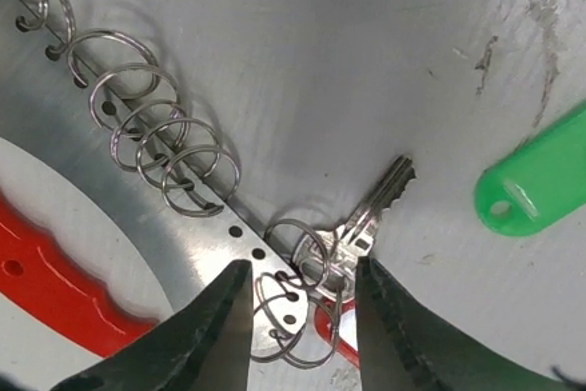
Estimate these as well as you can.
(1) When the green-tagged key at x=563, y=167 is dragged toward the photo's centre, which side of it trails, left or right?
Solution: Right
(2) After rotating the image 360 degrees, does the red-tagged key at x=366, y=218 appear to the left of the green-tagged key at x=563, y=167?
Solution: Yes
